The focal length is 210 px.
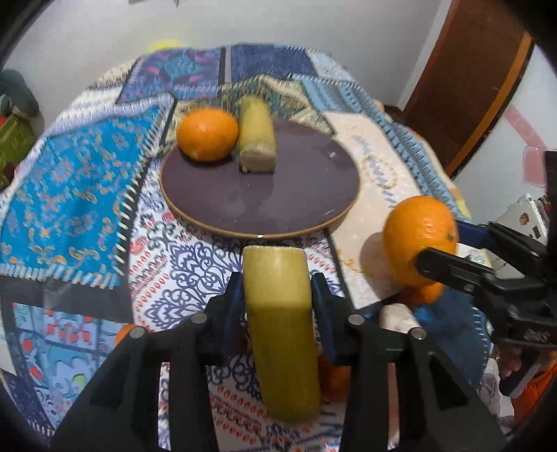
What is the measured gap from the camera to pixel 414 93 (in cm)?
149.9

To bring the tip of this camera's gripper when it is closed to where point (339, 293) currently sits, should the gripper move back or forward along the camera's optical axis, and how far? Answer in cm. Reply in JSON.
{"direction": "forward", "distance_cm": 2.5}

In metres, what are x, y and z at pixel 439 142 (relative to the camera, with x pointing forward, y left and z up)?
(1.447, -1.466, 0.749)

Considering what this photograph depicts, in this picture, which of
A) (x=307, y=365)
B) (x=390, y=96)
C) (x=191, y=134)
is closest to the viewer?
(x=307, y=365)

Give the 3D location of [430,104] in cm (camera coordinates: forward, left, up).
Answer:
(139.1, -140.5, 112.1)

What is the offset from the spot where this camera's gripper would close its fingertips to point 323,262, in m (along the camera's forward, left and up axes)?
(0.037, -0.035, 0.004)

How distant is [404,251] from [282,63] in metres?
0.46

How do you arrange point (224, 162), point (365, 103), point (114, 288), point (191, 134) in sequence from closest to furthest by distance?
point (114, 288)
point (191, 134)
point (224, 162)
point (365, 103)

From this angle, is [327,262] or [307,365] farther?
[327,262]

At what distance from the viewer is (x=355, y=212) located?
20.4cm

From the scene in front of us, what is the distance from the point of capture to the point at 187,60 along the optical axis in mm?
341

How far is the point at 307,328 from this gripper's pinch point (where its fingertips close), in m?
0.04

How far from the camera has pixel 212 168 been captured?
0.20m

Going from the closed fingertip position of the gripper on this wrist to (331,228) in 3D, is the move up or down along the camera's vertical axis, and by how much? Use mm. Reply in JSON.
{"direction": "up", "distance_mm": 31}

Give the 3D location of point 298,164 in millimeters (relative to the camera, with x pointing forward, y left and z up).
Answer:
(222, -20, 63)

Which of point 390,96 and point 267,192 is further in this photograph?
point 390,96

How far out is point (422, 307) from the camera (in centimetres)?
16.1

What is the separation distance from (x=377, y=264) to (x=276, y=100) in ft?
0.96

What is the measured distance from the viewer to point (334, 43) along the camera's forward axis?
1.03 meters

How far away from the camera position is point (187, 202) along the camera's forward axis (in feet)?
0.53

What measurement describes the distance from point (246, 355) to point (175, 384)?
90 mm

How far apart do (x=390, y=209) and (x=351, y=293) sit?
0.12m

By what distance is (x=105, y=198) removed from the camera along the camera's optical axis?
16.7cm

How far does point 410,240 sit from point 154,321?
7.16 inches

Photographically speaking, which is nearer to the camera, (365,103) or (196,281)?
(196,281)

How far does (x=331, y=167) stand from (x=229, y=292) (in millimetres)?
171

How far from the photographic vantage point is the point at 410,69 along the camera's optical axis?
4.406 feet
